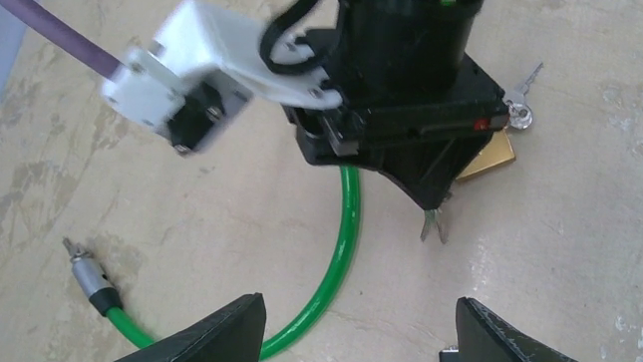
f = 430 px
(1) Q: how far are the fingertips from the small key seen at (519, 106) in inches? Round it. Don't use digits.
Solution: Nine inches.
